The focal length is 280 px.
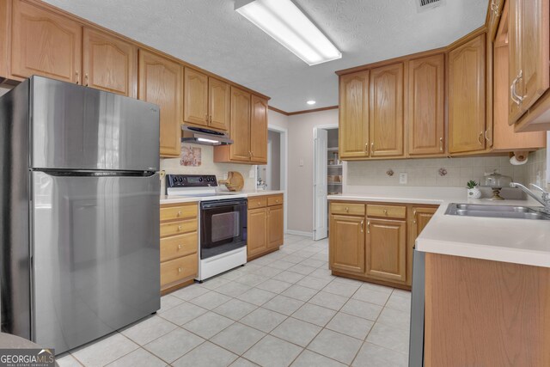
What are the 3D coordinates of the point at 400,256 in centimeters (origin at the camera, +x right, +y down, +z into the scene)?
(125, 73, 275)

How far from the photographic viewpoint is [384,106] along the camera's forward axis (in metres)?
3.09

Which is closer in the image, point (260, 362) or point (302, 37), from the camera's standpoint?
point (260, 362)

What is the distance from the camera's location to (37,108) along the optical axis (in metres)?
1.61

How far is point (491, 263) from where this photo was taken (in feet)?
3.10

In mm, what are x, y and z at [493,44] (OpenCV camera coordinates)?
(1795, -1142, 2266)

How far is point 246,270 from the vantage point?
10.9 feet

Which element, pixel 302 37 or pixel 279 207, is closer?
pixel 302 37

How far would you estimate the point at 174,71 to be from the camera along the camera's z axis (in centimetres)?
299

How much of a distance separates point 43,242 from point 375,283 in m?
2.85

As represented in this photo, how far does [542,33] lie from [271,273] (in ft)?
9.69

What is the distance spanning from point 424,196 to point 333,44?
6.38 ft

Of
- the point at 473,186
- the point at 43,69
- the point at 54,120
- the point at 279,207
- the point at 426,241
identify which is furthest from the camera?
the point at 279,207

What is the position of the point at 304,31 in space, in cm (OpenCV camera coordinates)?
(25, -129, 234)

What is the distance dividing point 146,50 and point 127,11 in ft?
1.95

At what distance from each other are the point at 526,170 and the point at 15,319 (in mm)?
4223

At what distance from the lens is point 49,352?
57 centimetres

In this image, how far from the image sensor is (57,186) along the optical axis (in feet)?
5.50

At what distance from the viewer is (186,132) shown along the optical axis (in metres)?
3.09

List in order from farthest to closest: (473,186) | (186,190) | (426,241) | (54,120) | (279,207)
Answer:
(279,207) → (186,190) → (473,186) → (54,120) → (426,241)

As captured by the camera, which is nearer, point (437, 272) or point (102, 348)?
point (437, 272)

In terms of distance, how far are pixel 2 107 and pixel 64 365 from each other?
5.73ft

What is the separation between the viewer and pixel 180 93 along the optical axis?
10.00 ft
